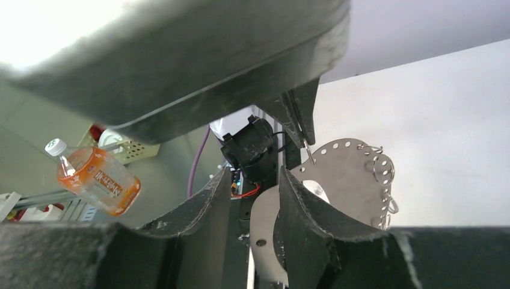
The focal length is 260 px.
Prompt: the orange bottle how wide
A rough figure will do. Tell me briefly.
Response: The width of the orange bottle is 10 cm.

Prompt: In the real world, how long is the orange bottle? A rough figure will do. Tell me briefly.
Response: End to end, the orange bottle spans about 20 cm.

